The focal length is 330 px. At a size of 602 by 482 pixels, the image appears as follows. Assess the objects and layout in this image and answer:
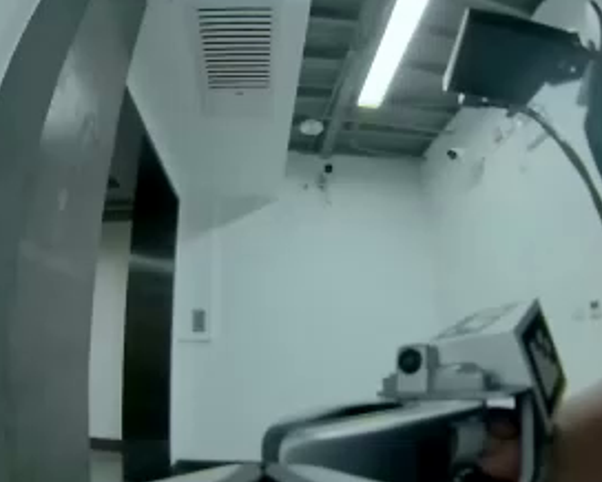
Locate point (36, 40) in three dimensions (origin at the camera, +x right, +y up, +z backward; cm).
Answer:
(-72.3, 62.6, -74.0)

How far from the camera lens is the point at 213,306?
9.899 ft

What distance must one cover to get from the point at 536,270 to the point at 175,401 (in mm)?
3069

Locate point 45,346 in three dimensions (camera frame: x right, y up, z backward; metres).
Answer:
(-0.604, -0.233, -0.621)

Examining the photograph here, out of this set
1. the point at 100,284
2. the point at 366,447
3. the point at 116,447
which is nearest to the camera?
the point at 366,447

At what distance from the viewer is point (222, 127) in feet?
7.448

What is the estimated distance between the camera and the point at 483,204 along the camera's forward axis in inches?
108.12

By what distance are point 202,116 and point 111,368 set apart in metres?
2.315

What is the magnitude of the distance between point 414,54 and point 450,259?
5.968ft

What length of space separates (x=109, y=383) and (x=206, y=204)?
79.79 inches

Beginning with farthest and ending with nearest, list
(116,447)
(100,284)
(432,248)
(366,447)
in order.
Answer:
(432,248) → (100,284) → (116,447) → (366,447)

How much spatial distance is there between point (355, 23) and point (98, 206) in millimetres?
2110

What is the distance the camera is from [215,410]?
267.5cm

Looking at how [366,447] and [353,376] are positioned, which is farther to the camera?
[353,376]

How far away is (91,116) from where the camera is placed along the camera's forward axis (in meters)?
0.897

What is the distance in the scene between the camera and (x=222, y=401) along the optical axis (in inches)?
106.87

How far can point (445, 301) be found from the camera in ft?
10.325

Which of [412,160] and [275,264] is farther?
[412,160]

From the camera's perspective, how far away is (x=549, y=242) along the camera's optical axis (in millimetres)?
2008

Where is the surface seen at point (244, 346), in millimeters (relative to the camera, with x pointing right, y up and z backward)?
(-506, -964, -2922)

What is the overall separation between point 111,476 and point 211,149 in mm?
2830

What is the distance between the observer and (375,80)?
2.294m

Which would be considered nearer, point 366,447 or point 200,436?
point 366,447
